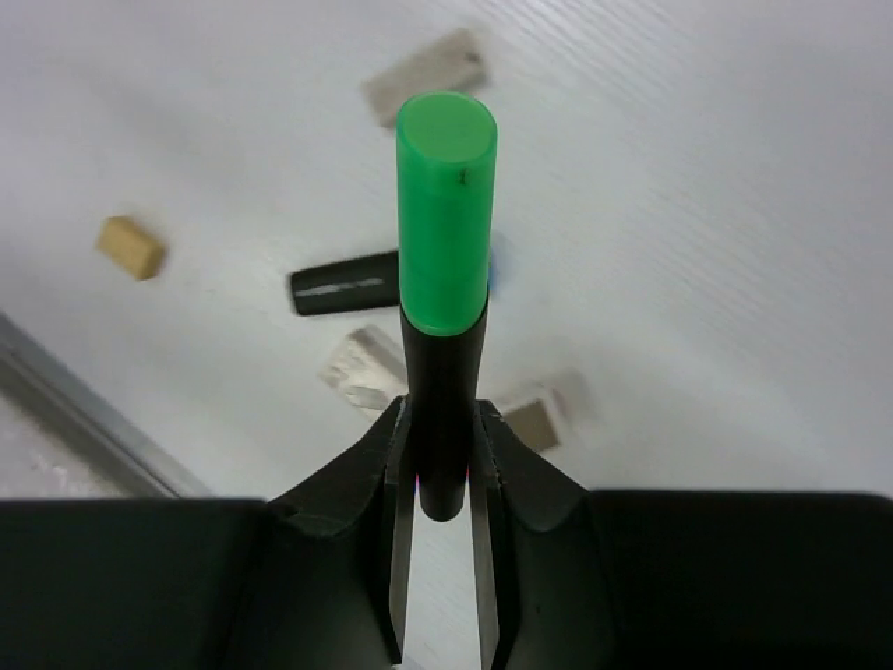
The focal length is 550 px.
Okay, and how long is the small tan block eraser located at (126,243)?
Somewhere around 3.6cm.

Planning a pinch grasp on the small tan block eraser located at (126,243): how wide is it?
About 2.5cm, judging by the image.

depth from camera for the long beige eraser located at (448,63)
23.7cm or so.

Could you work out the distance between the small tan block eraser located at (126,243) and the long beige eraser located at (448,63)?
Close to 20.0cm.

